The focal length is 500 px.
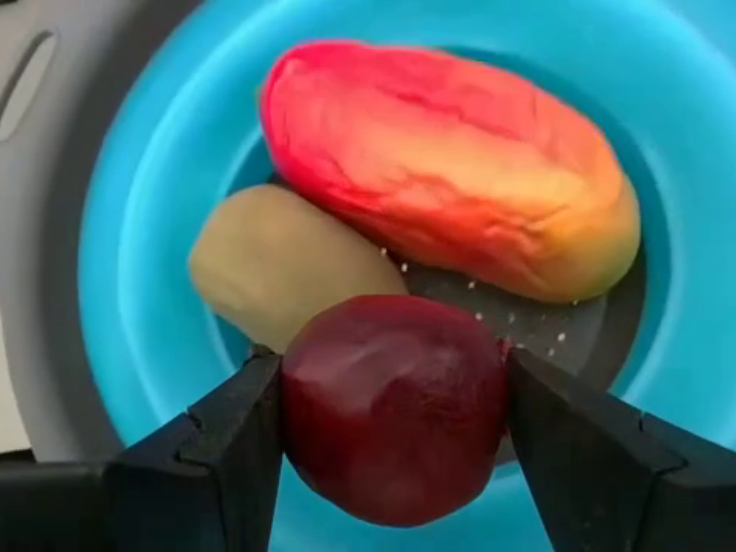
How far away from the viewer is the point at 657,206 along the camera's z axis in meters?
0.14

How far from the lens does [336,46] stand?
0.467 ft

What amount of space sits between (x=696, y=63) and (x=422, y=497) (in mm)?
120

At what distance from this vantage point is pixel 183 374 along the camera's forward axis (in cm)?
14.7

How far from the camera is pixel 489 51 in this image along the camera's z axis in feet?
0.52

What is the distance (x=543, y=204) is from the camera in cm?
12.8

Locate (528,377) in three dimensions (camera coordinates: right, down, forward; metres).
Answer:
(0.030, 0.019, 0.093)

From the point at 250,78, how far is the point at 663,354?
14.6 cm

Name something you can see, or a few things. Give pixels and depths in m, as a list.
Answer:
- blue bowl [120, 261]: 0.145 m
- dark red ball [394, 405]: 0.091 m
- oblong red-orange fruit [456, 170]: 0.128 m

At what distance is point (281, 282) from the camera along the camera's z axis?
0.14m

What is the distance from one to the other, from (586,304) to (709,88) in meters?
0.07

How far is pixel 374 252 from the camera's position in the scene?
0.486 ft

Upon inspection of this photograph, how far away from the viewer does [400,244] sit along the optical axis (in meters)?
0.15

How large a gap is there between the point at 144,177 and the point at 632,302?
0.512ft

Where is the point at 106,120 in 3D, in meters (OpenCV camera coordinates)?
(-0.075, -0.045, 0.140)

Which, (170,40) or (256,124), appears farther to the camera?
(256,124)

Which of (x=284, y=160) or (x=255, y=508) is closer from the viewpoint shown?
(x=255, y=508)

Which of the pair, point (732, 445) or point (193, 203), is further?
point (193, 203)
